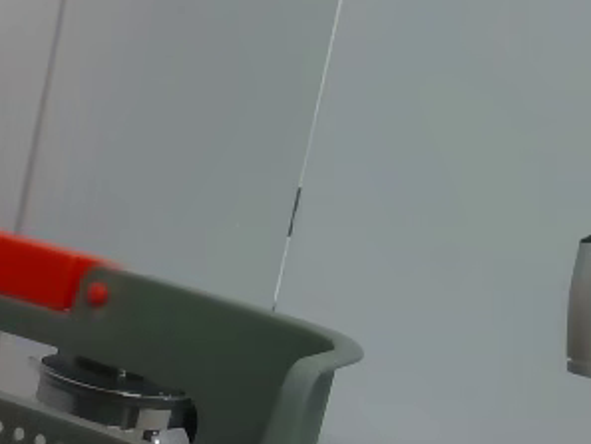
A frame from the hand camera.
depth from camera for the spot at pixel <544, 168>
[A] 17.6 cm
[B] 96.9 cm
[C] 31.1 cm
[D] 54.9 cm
B
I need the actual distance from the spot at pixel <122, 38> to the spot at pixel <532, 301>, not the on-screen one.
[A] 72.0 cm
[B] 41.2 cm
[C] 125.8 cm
B
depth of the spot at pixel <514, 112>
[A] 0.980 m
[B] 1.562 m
A
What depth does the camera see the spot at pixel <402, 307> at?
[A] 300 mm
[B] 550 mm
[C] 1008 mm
C
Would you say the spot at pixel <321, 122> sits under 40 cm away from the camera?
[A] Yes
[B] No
B
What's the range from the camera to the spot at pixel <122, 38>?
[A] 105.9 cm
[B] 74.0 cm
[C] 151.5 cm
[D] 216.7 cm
B
